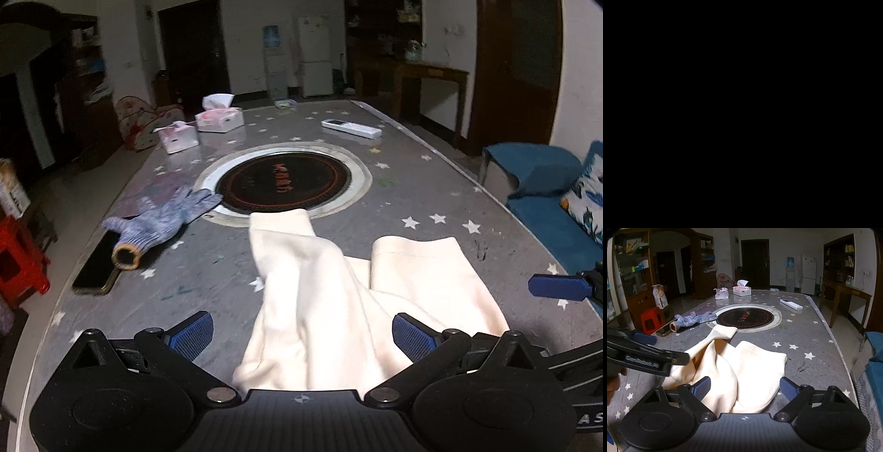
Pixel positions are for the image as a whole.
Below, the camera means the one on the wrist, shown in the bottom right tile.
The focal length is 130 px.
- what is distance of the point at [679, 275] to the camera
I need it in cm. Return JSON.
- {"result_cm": 394.9}
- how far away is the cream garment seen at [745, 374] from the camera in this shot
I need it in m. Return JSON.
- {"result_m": 0.250}
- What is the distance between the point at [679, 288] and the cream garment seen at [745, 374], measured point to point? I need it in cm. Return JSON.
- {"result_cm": 531.9}
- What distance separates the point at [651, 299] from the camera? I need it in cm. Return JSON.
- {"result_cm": 171.0}
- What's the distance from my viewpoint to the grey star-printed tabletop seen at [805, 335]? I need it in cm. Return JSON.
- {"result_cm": 37.9}
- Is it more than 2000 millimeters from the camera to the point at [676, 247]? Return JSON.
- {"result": true}
